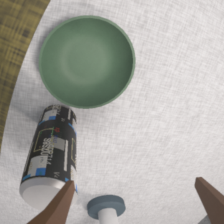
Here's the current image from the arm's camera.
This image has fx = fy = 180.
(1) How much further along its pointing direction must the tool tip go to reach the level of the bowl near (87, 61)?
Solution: ~0.111 meters
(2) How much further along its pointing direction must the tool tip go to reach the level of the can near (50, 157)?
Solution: ~0.026 meters
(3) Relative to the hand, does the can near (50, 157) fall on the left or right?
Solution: Left
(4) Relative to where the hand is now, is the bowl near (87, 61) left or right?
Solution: Left
